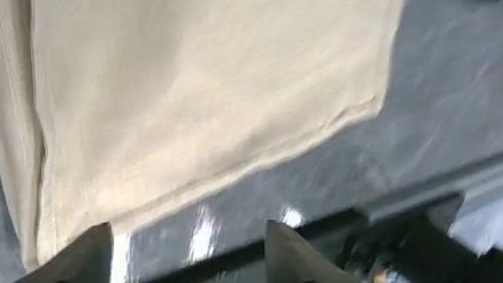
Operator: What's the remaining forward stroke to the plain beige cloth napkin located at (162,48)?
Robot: 0.105 m.
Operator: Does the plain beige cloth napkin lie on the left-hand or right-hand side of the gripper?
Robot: Left.
